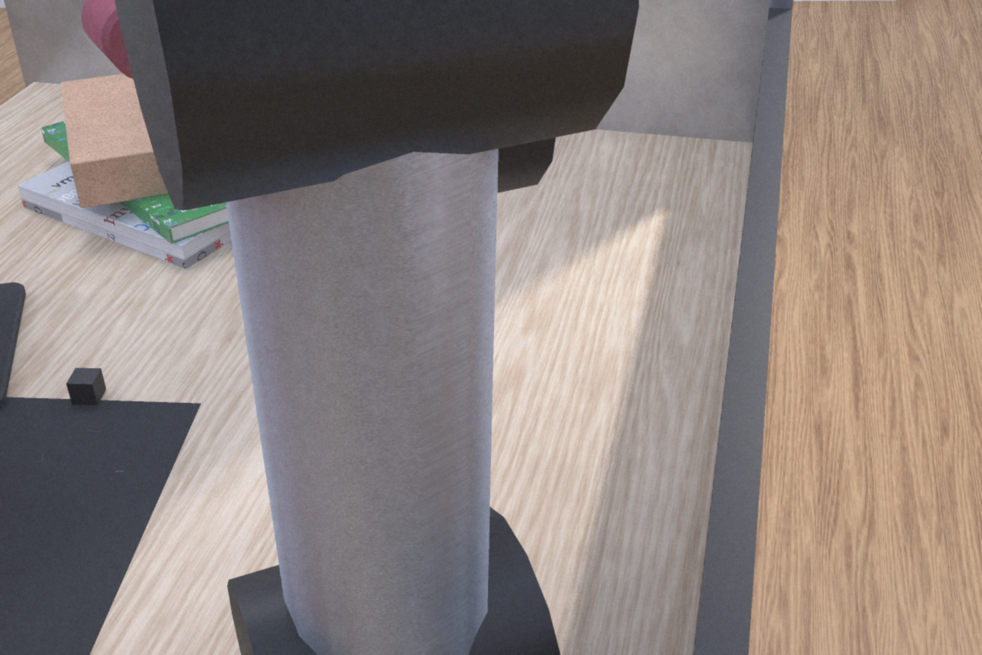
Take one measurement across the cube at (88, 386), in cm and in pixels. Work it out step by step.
Real size ≈ 2.4 cm
Endpoints: (67, 385), (105, 387)
Size in pixels = sqrt((105 - 67)^2 + (387 - 385)^2) = 38 px
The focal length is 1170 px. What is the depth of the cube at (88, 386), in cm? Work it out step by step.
Distance from the camera = focal length * real size / size in pixels = 1170 * 2.4 / 38 = 73.9 cm
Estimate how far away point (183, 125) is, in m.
0.255
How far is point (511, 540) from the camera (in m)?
0.474
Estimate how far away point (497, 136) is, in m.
0.303
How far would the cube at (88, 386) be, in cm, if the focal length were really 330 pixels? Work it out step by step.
Distance from the camera = focal length * real size / size in pixels = 330 * 2.4 / 38 = 20.8 cm
